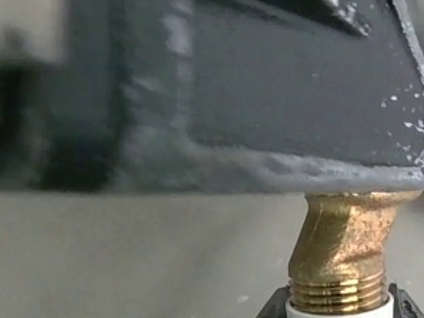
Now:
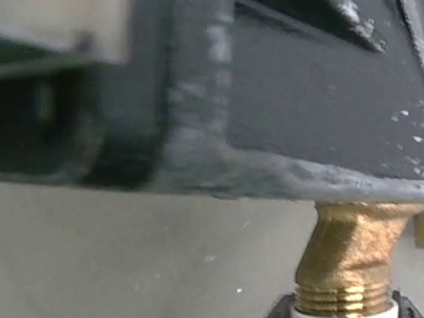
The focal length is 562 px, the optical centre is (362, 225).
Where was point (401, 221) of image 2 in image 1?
moved
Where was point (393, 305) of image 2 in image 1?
moved
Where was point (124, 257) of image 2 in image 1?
[159, 294]
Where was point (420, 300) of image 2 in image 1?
out of view
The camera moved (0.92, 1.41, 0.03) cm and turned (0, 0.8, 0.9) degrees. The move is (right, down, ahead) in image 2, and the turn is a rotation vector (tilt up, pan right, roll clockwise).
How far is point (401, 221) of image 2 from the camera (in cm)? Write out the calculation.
In image 1: it moved, so can't triangulate
Estimated depth ≈ 11.3 cm
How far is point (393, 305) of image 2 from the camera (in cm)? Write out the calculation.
In image 1: it moved, so can't triangulate
Estimated depth ≈ 12.1 cm
